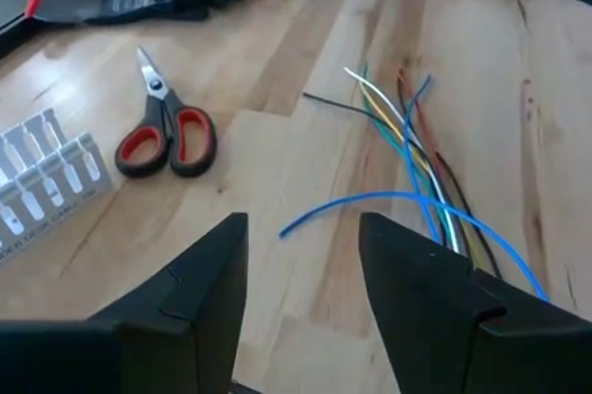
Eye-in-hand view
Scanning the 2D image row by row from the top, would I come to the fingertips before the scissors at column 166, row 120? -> no
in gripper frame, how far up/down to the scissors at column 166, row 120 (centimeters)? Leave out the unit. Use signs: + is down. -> +3.3
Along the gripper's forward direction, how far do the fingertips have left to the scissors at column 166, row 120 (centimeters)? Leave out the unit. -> 23.7
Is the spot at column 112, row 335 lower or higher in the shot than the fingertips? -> lower
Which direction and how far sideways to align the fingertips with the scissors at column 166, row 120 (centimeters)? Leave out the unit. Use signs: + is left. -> +8.7
